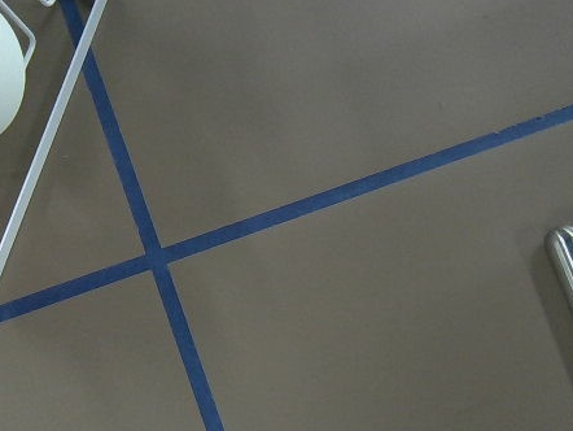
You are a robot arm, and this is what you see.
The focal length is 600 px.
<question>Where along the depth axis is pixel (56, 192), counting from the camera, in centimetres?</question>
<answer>36.9 cm</answer>
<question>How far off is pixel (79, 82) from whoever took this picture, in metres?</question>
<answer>0.382 m</answer>
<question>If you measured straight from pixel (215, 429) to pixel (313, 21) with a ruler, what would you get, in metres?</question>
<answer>0.264 m</answer>
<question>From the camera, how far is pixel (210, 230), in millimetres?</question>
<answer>372 mm</answer>
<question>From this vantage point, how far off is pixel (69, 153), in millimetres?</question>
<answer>374 mm</answer>
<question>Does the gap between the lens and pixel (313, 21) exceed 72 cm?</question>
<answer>no</answer>
